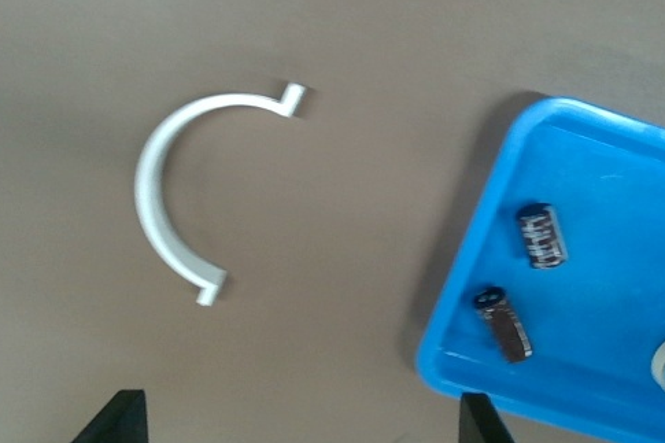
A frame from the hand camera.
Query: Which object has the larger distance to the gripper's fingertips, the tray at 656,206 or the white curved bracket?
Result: the tray
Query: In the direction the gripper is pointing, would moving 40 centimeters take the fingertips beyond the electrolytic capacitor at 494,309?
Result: yes
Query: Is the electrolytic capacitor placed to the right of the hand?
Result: yes
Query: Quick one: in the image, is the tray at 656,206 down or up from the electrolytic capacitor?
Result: up
